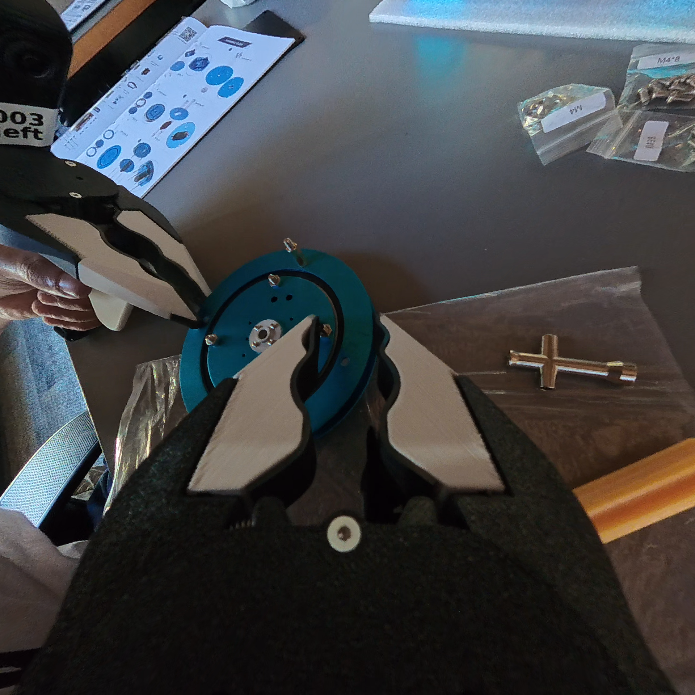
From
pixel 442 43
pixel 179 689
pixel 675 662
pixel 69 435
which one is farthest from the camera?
pixel 69 435

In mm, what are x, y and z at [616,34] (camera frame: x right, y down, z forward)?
(175, -204, 190)

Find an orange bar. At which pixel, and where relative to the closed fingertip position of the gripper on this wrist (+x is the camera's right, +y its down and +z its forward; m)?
(639,492), offset (0.102, 0.065, -0.052)

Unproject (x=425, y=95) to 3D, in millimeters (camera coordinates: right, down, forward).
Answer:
(61, -199, 231)

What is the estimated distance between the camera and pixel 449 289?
0.166m

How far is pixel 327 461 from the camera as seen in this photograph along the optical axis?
152mm

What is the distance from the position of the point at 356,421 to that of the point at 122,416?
0.177 m

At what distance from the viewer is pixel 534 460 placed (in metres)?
0.068

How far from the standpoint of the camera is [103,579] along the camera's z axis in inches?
1.94

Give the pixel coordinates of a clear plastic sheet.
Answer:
(526, 319)

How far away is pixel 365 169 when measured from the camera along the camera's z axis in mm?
223

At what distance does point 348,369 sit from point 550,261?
0.121m

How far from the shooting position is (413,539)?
5.1 centimetres

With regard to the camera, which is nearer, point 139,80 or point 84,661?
point 84,661

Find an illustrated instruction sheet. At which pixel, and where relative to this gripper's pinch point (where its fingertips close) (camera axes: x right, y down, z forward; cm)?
[169,101], offset (-22.6, -29.7, 21.9)

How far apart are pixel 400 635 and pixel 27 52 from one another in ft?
0.912

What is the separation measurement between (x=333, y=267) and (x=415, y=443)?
4.73 inches

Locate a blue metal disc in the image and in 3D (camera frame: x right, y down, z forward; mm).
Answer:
(243,311), at (-63, -22, 176)

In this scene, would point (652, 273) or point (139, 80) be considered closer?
point (652, 273)

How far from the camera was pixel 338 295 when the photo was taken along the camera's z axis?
0.521 ft

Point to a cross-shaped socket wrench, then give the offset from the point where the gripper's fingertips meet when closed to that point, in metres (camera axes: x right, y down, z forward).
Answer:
[564,365], offset (0.096, 0.023, -0.024)

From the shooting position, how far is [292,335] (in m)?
0.116
